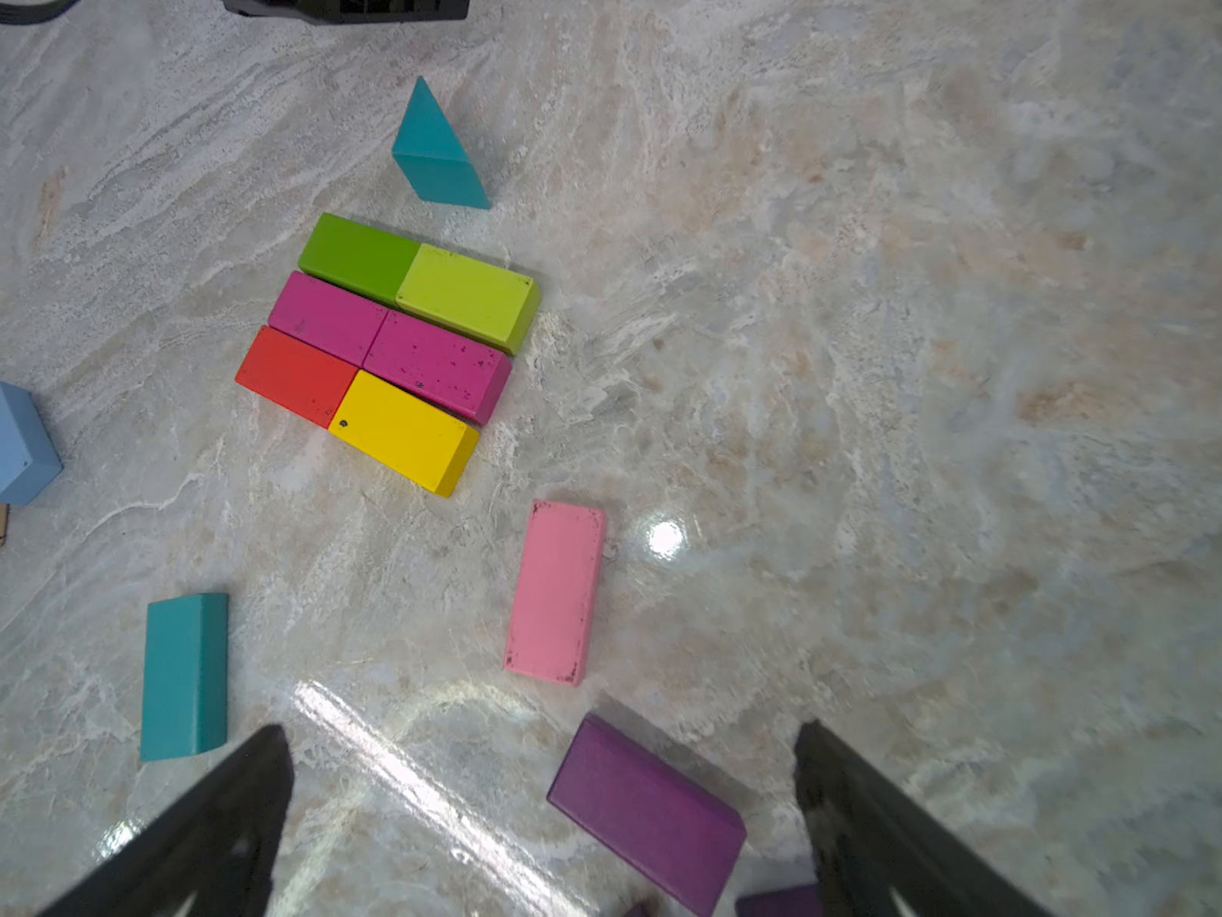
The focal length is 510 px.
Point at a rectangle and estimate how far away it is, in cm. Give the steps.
Location: (402, 431)
Endpoints: (343, 401), (464, 465)
Apparent size = sqrt((464 - 343)^2 + (465 - 401)^2) = 137 px
True size: about 6.3 cm
Distance from the camera = focal length * true size / apparent size = 510 * 6.3 / 137 = 23.5 cm
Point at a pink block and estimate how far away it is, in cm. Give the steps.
Location: (549, 609)
Endpoints: (517, 586), (594, 598)
Apparent size = sqrt((594 - 517)^2 + (598 - 586)^2) = 78 px
True size: about 2.9 cm
Distance from the camera = focal length * true size / apparent size = 510 * 2.9 / 78 = 19.0 cm
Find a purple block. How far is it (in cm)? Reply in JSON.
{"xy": [631, 800], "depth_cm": 17.1}
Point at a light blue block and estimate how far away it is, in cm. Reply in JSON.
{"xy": [20, 463], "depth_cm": 26.3}
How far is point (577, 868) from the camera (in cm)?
18.2
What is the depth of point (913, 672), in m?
0.17
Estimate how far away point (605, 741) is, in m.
0.18
